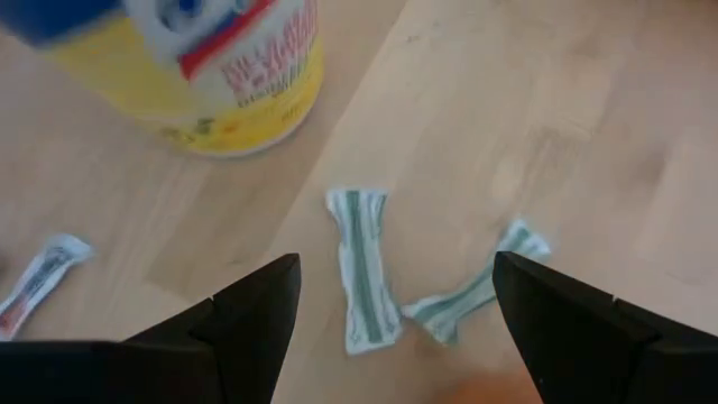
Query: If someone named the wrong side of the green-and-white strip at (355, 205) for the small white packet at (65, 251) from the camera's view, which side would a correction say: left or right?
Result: left
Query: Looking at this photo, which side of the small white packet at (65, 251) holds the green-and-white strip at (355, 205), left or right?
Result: right
